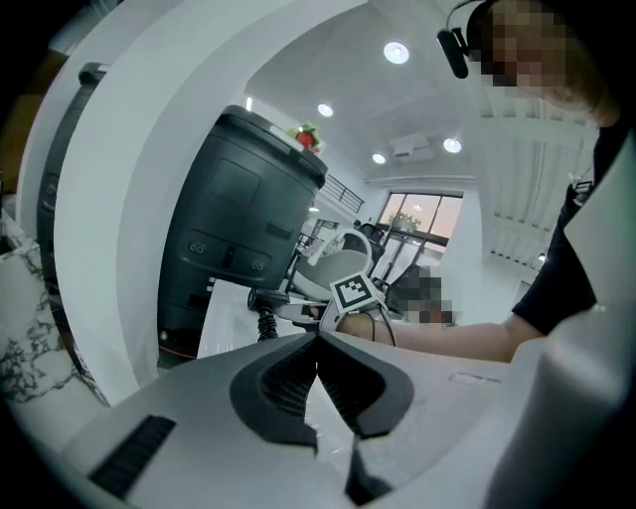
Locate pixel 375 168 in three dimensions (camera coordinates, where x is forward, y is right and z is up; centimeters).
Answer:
(600.3, 257.0, 393.0)

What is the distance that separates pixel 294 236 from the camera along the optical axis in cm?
65.8

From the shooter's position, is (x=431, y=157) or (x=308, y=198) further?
(x=431, y=157)

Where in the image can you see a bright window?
(422, 211)

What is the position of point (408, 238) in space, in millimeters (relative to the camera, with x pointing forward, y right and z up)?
(5270, 3501, 661)

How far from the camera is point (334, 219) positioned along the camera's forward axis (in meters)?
6.78

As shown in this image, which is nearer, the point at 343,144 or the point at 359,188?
the point at 343,144

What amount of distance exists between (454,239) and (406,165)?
3.42 m

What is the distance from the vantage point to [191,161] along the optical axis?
12.00 inches

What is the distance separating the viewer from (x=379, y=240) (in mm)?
1717

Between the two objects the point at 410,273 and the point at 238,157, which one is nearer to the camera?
the point at 238,157

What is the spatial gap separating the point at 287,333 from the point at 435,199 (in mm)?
6647

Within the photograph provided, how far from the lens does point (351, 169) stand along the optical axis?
20.340 feet

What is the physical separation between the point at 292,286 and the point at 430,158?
20.318 feet

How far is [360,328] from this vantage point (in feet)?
0.70

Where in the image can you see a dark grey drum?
[238, 230]

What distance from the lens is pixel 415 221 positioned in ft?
17.04

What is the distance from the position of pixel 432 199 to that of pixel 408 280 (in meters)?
5.26

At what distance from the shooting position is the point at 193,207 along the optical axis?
40.1cm
